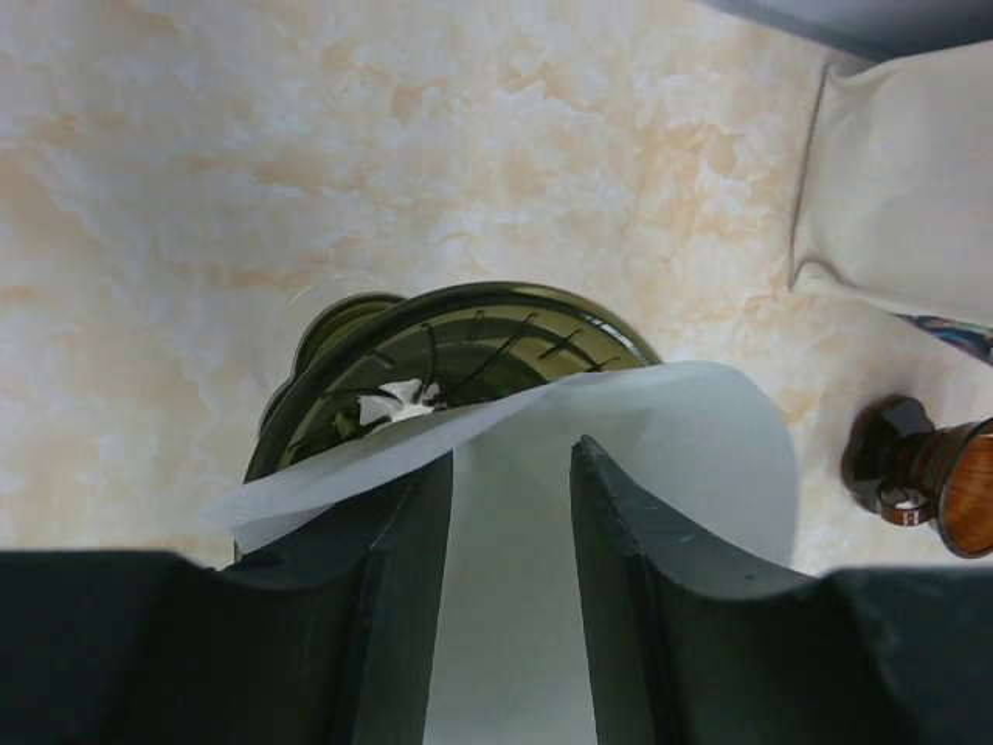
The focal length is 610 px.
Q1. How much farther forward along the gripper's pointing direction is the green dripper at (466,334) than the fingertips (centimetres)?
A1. I'd say 0.6 centimetres.

